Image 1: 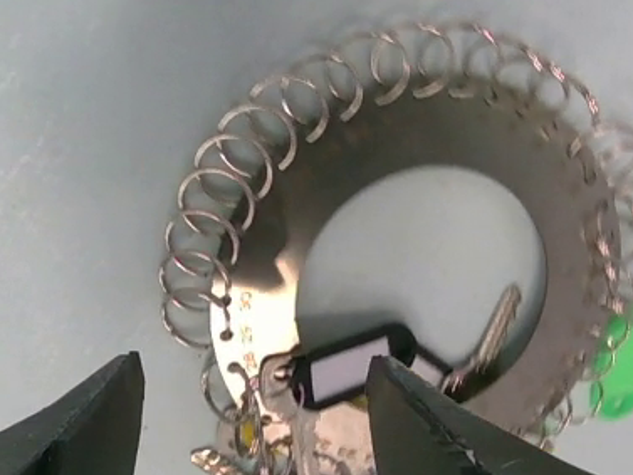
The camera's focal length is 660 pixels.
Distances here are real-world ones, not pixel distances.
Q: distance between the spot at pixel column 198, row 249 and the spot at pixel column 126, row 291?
2.7 centimeters
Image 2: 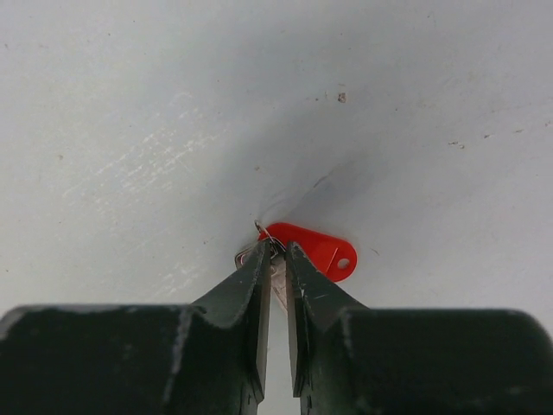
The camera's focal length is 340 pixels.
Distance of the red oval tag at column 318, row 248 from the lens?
15.8 centimeters
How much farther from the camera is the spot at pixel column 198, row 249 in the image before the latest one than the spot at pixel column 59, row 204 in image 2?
6.3 centimeters
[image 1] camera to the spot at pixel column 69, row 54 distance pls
17.7 centimeters
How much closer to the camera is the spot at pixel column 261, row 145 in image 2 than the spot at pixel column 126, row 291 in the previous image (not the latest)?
5.9 centimeters
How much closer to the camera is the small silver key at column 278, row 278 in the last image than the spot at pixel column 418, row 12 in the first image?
3.6 centimeters
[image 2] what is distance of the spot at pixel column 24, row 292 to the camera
15.1 centimeters
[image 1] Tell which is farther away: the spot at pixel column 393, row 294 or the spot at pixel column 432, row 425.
The spot at pixel column 393, row 294
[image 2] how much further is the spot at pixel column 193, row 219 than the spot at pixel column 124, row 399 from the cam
12.2 centimeters
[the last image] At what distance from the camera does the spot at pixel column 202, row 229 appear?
15.3 centimeters
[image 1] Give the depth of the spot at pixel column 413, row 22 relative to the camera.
19.9 centimeters
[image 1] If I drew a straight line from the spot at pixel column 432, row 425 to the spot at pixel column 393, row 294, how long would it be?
13.1 centimeters
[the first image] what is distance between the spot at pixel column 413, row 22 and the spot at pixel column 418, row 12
0.3 centimeters
